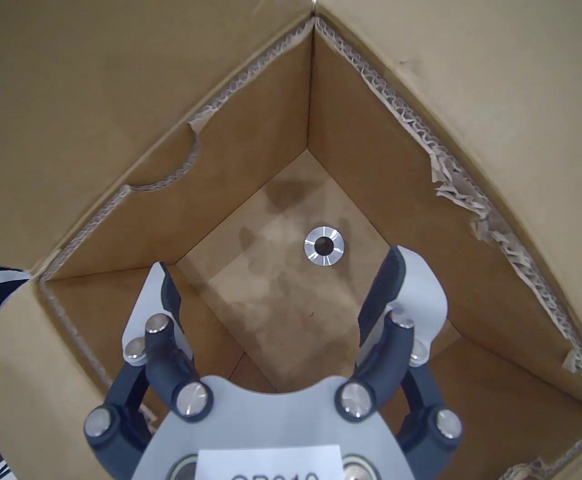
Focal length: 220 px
camera-nearest of the spot at (461,462) and the spot at (228,413): spot at (228,413)
the spot at (114,406) camera depth (mm): 67
straight-line distance the spot at (475,434) to the spot at (297,74) (mm): 285
the spot at (475,434) depth estimate (mm): 144
distance from camera to the spot at (297,74) (mm): 145
the spot at (315,309) z distance from camera (mm): 266
